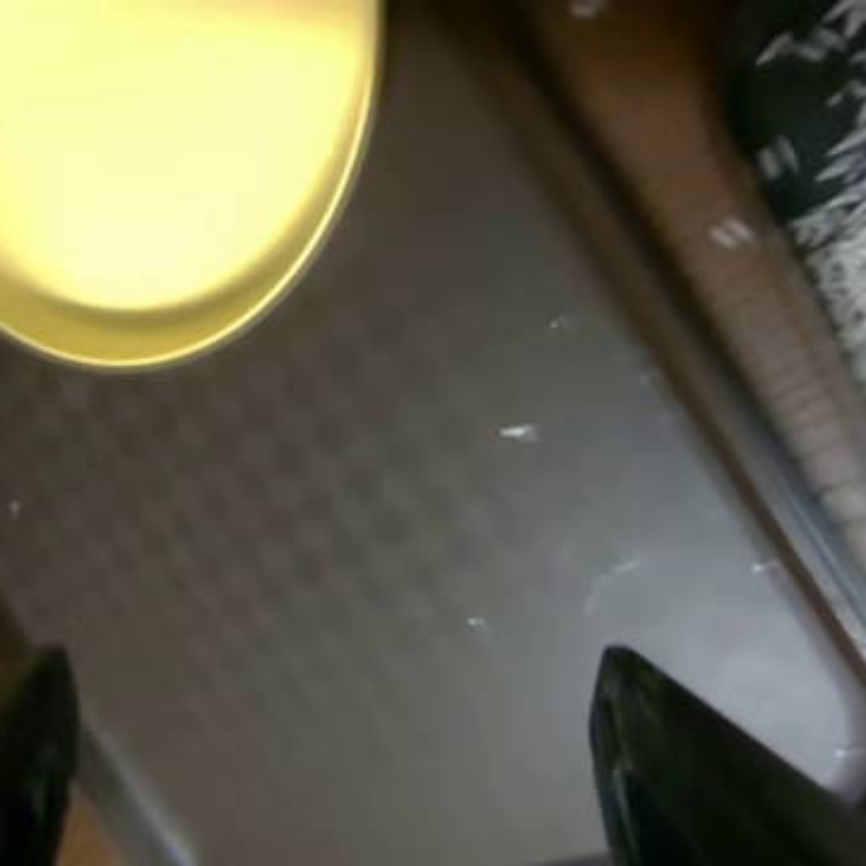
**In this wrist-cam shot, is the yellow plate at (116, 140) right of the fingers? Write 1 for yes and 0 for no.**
0

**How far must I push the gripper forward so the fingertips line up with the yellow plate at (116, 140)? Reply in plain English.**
Counting only the direction the gripper points, the yellow plate at (116, 140) is ahead of the jaw tips by 18.8 centimetres.

